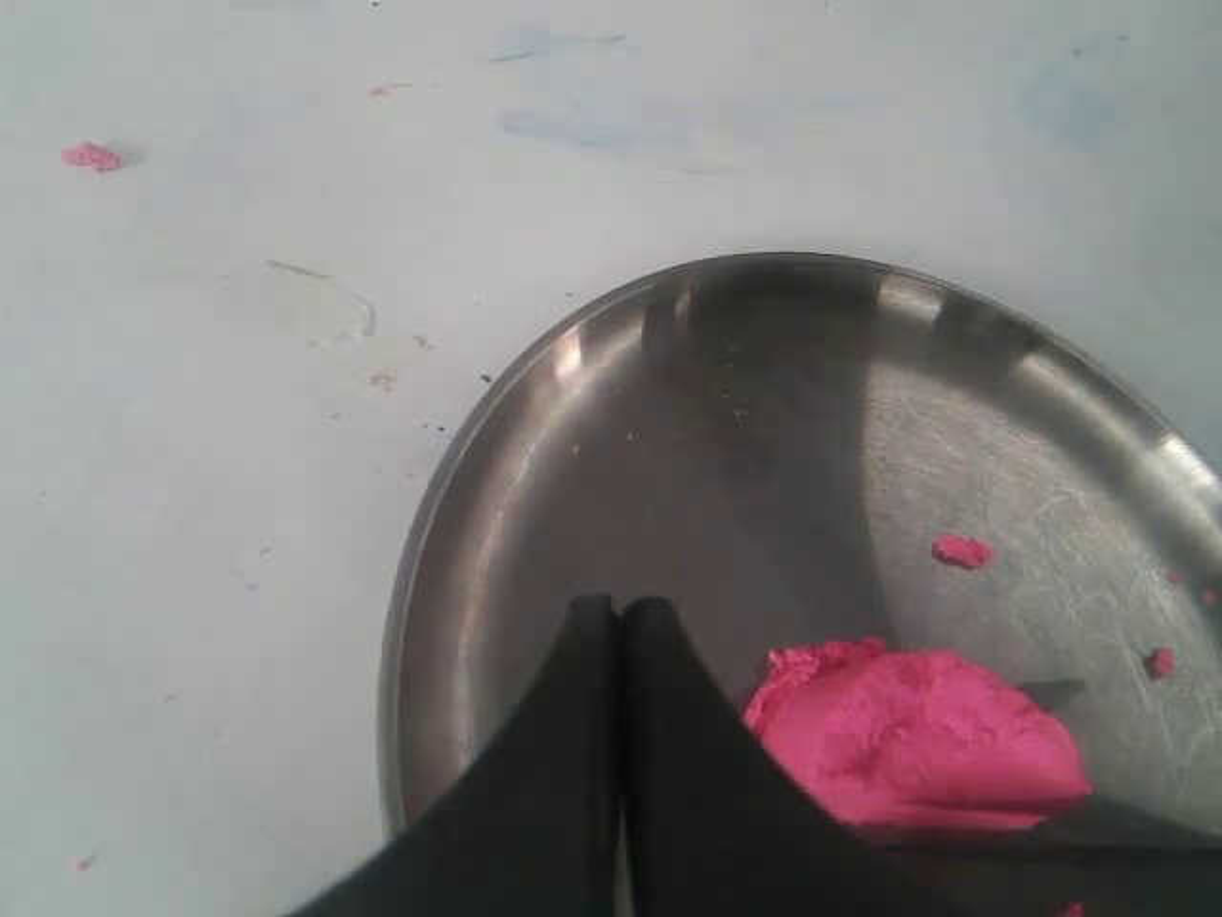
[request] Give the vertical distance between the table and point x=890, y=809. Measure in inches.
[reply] 0.8 inches
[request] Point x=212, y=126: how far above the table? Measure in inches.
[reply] 0.0 inches
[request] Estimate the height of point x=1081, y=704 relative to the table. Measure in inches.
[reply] 0.0 inches
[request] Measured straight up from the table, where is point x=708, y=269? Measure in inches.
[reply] 0.6 inches
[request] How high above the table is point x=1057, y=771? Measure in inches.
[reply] 1.1 inches
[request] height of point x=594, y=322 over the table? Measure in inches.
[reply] 0.6 inches
